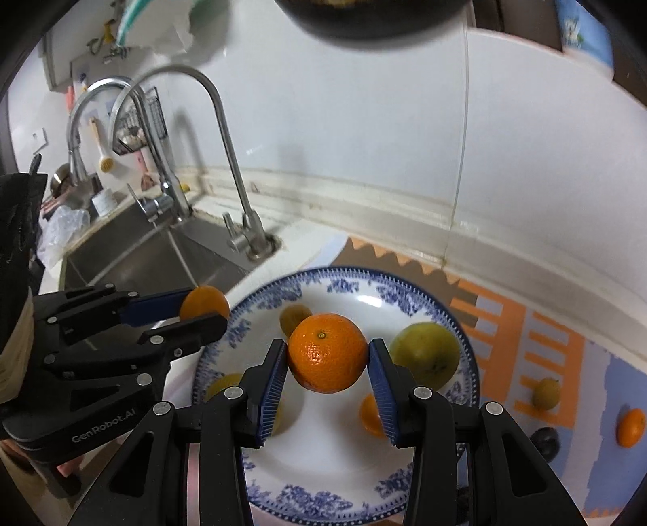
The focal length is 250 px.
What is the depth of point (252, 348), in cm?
19.9
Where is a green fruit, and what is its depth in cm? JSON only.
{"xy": [425, 352], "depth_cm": 13.9}
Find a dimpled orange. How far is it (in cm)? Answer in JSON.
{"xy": [326, 352], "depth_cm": 10.7}
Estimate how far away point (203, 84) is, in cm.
16.7
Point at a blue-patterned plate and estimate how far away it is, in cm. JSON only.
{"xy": [413, 291], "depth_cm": 21.4}
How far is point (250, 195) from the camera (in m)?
0.399
